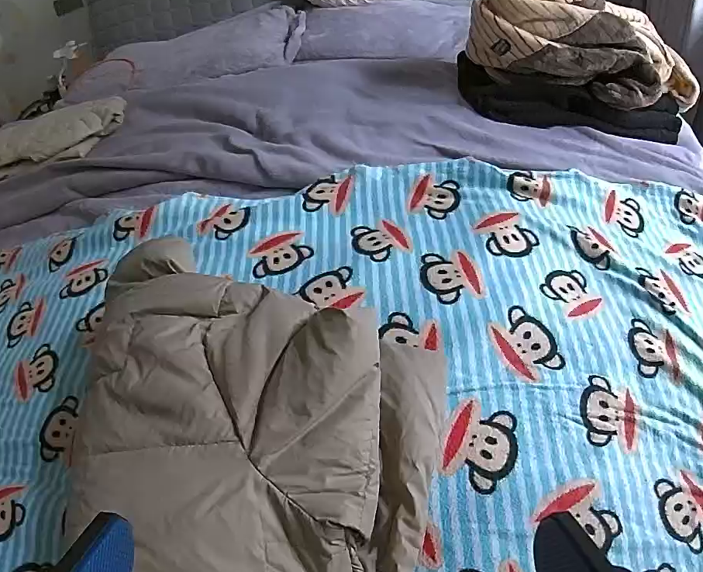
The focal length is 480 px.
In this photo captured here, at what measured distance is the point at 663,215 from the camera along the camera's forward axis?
537 mm

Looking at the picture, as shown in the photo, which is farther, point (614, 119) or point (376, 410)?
point (614, 119)

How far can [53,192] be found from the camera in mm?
698

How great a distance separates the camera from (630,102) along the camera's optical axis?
690mm

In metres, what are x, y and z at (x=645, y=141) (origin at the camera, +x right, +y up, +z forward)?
(0.473, 0.259, 0.649)

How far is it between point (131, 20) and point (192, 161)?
4.940 feet

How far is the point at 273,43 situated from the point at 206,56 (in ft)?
0.612

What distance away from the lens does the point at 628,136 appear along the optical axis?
27.73 inches

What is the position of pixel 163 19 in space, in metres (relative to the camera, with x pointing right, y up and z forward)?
(-0.738, 1.135, 1.636)

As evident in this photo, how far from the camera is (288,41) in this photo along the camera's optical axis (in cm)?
117.2

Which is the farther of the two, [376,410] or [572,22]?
[572,22]

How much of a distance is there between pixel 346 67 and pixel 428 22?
0.455 metres

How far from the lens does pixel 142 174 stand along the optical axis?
685 mm

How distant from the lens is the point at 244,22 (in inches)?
50.35

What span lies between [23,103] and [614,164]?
222.2 centimetres

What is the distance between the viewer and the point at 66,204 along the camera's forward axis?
68.3cm

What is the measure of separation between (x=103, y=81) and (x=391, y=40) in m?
0.836

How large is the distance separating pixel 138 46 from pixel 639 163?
145.5 cm

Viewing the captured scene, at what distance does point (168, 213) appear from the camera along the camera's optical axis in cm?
57.4

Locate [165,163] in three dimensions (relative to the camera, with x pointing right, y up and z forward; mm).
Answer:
(-281, 199, 684)
